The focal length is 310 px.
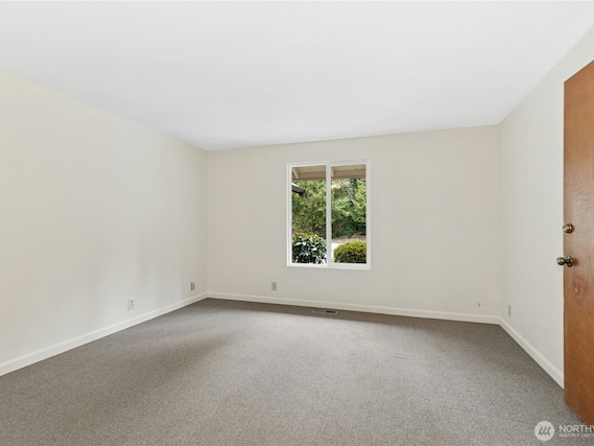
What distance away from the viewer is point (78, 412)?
194 centimetres

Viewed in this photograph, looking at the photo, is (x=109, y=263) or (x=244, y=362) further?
(x=109, y=263)

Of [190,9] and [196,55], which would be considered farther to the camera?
[196,55]

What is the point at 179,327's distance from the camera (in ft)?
11.6

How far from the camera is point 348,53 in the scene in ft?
7.12

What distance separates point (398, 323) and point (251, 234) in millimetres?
2416

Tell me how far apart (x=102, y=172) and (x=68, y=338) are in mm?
1653

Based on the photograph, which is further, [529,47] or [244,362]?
[244,362]

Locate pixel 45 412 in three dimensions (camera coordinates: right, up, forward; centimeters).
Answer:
(-159, -119, 194)

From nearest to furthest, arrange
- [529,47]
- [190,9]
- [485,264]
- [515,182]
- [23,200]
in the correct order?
[190,9] → [529,47] → [23,200] → [515,182] → [485,264]

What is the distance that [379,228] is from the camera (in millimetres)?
4131

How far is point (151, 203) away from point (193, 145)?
4.05 feet

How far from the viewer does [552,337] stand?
7.79 feet

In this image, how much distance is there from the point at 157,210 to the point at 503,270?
4274 mm

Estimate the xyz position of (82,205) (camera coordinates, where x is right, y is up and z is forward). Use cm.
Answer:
(-212, 17, 303)

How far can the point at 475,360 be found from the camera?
2.67m

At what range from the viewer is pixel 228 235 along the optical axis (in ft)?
16.0

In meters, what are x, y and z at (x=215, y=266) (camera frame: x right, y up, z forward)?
(-1.31, -0.71, 4.93)

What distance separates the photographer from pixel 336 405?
2.01 metres

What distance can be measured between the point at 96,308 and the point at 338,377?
253cm

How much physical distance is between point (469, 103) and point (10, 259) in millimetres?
4319

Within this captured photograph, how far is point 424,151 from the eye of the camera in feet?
13.0

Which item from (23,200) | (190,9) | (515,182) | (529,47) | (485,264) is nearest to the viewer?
(190,9)
